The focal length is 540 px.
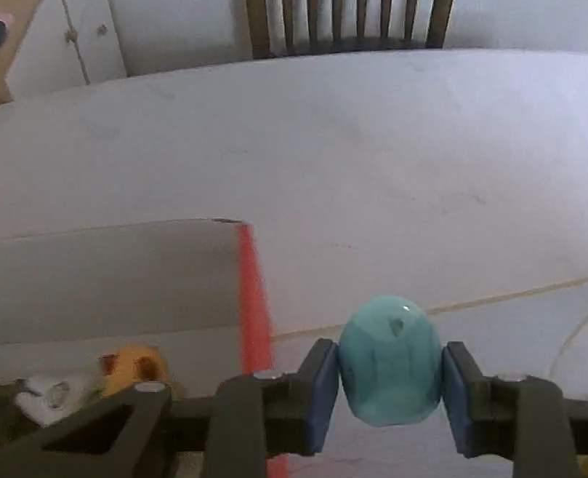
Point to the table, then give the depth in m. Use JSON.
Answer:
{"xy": [405, 152], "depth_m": 0.452}

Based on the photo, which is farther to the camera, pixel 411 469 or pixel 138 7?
pixel 138 7

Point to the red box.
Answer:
(253, 283)

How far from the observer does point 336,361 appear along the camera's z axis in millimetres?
135

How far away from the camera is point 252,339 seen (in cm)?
25.2

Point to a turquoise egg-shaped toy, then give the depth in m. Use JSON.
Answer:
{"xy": [389, 360], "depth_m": 0.129}

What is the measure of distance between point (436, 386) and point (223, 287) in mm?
203

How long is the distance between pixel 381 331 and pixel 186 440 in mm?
56

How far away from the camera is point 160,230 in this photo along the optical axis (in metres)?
0.281

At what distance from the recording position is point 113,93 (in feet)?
1.670

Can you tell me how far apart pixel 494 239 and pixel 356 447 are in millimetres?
179

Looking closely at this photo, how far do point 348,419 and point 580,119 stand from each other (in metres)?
0.343

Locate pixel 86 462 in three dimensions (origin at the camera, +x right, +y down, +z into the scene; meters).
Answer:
(-0.032, 0.032, 0.073)

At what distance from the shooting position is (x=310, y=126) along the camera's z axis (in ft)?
1.560

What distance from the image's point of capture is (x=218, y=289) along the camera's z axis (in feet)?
1.044

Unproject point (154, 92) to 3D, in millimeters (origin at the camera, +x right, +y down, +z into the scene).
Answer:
(-137, -138, 507)

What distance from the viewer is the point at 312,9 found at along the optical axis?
3.268ft

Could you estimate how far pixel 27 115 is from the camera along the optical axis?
500 millimetres

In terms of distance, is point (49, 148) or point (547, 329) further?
point (49, 148)
